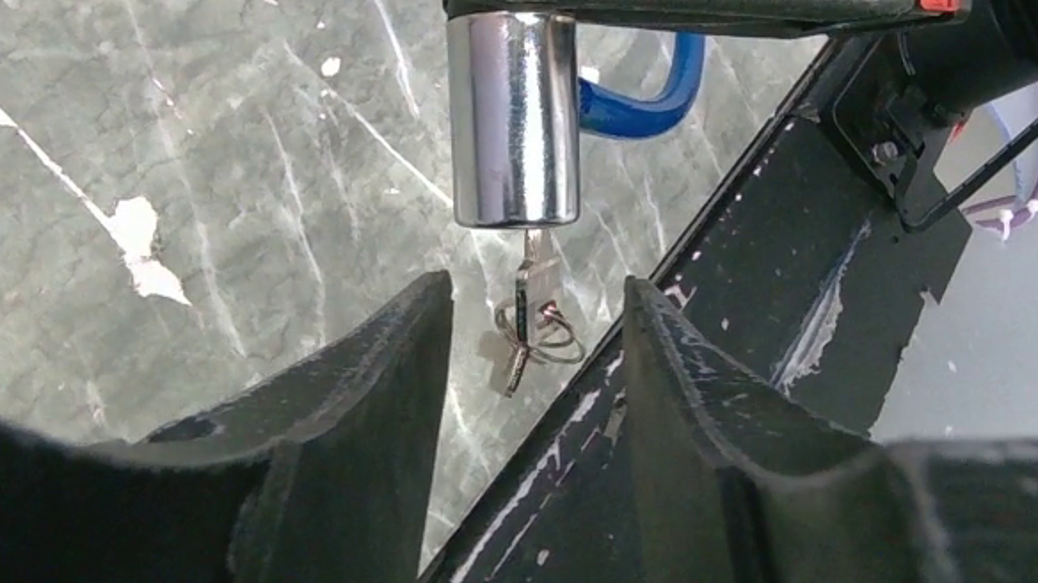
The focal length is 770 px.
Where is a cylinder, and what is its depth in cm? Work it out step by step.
Pixel: (516, 123)
Opposite edges: (511, 12), (517, 229)
Apparent span = sqrt((517 - 511)^2 + (229 - 12)^2) = 217 px
True span ≈ 3.9 cm
Distance = focal length * true span / apparent span = 770 * 3.9 / 217 = 13.8 cm
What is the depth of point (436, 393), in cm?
12.5
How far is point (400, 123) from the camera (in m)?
0.26
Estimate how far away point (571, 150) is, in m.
0.14
